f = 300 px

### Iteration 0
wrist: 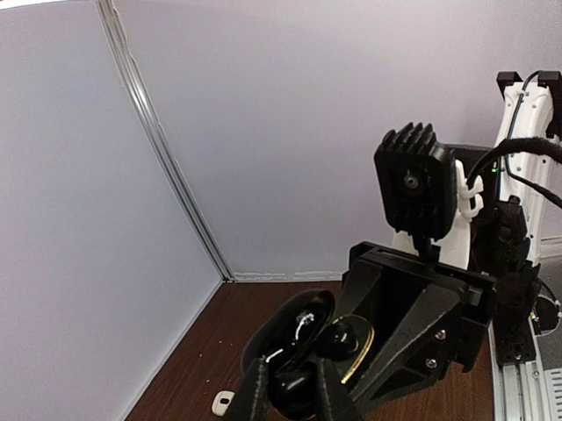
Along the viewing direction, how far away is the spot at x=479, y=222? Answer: ~7.8 inches

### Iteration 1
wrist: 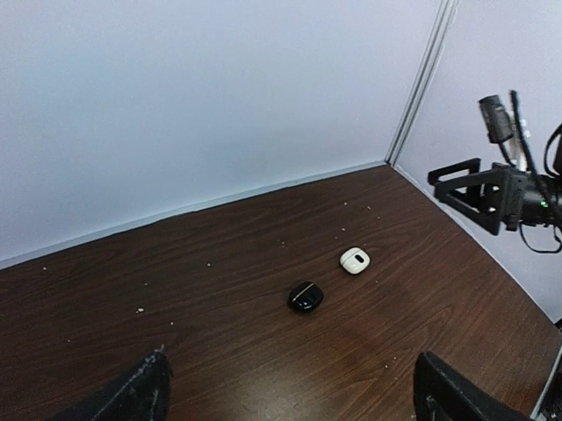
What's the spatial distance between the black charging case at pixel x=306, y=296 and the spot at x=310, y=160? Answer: ~14.5 inches
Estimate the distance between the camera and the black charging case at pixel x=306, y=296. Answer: ~17.5 inches
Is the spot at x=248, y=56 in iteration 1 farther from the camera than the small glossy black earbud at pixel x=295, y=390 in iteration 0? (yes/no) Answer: yes
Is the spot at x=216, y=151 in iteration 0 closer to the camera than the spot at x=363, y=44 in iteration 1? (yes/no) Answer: no
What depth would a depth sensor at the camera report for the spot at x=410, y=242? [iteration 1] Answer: ~24.0 inches
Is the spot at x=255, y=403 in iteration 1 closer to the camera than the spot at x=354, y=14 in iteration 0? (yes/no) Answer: yes
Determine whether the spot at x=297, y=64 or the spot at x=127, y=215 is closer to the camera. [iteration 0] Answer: the spot at x=297, y=64
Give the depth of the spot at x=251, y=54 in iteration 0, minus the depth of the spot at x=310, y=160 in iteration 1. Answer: -5.7 inches
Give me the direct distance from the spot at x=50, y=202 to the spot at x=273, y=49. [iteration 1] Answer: ~18.6 inches
